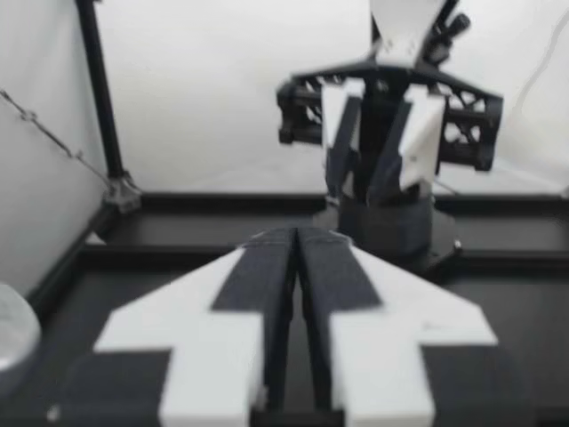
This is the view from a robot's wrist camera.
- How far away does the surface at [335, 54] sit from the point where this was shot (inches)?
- around 32 inches
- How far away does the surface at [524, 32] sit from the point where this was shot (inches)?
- around 32 inches
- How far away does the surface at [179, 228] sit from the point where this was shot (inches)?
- around 30 inches
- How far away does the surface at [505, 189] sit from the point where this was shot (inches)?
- around 34 inches
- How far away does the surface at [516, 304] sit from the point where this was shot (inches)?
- around 25 inches
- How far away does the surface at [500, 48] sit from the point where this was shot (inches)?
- around 32 inches
